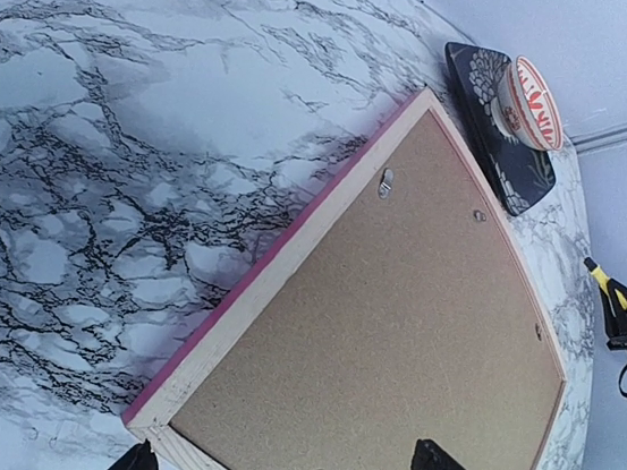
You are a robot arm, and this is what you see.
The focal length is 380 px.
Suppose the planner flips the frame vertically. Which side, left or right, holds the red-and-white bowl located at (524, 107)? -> right
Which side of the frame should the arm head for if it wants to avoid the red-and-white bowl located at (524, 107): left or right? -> left
